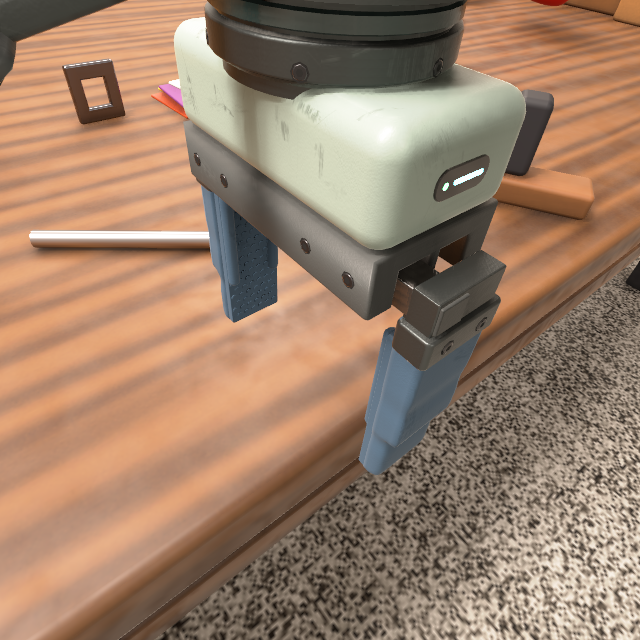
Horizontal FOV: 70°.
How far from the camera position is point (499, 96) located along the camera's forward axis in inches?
4.01

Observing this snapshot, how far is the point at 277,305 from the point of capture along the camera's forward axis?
0.377 m

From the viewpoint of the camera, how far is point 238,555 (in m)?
0.300

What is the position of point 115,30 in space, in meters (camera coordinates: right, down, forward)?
(-0.407, -0.576, 0.904)

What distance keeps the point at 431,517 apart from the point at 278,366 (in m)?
0.891

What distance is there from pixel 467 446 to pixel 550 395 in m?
0.334

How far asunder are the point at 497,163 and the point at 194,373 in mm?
261

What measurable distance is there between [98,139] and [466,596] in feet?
3.484

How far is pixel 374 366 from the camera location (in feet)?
1.105

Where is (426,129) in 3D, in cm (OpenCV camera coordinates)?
(2.1, -3.8, 9.0)

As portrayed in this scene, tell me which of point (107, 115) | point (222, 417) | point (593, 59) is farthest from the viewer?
point (593, 59)

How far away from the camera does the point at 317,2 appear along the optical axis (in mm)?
88

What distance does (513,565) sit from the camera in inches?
39.17

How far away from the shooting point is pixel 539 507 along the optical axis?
109.0cm

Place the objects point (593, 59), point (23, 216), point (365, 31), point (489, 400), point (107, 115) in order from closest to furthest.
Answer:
point (365, 31) → point (23, 216) → point (107, 115) → point (593, 59) → point (489, 400)

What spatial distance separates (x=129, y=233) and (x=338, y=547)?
855mm

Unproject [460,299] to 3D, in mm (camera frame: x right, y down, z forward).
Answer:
(35, -5, 112)

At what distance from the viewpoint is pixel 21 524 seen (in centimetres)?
24.6

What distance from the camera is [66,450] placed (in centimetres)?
27.7

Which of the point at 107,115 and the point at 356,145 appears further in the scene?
the point at 107,115

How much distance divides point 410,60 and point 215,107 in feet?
0.197

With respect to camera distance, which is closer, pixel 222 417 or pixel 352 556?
pixel 222 417

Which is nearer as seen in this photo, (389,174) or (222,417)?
(389,174)
